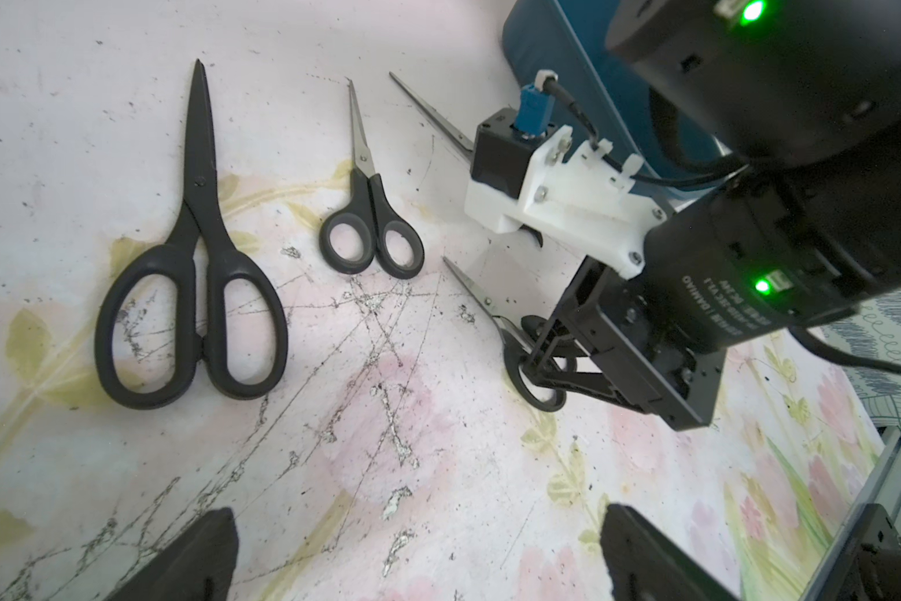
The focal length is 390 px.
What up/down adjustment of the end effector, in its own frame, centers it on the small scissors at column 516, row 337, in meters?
For the arm to point straight at the small scissors at column 516, row 337, its up/down shift in the gripper frame is 0.043 m down.
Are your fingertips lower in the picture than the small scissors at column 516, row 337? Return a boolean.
True.
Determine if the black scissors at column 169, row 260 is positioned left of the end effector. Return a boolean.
True
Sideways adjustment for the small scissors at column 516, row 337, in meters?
0.065 m to the right, roughly.
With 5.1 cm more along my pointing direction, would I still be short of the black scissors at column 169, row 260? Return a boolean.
True
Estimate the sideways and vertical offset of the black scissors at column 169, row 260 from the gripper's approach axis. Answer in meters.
Shift 0.108 m to the left and 0.030 m up.
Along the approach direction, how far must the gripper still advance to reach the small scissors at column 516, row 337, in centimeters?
16.0 cm along the approach axis.
